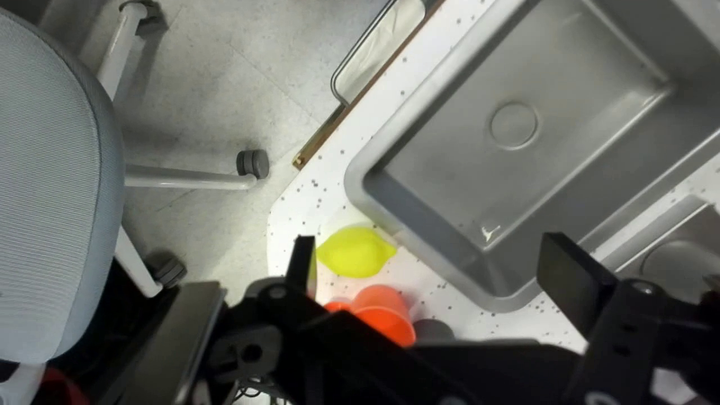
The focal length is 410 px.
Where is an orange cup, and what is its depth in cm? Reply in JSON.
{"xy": [378, 307], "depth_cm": 30.6}
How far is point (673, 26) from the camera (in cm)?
26.8
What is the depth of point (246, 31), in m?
0.82
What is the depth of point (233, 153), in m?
0.90
